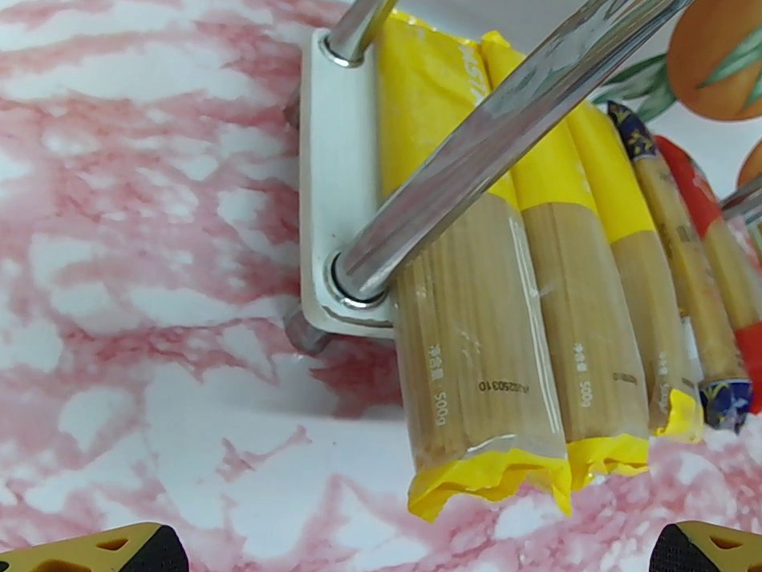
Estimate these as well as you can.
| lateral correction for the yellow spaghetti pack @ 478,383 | right |
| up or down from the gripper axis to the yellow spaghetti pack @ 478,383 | down |
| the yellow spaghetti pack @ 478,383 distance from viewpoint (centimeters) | 20.6 |
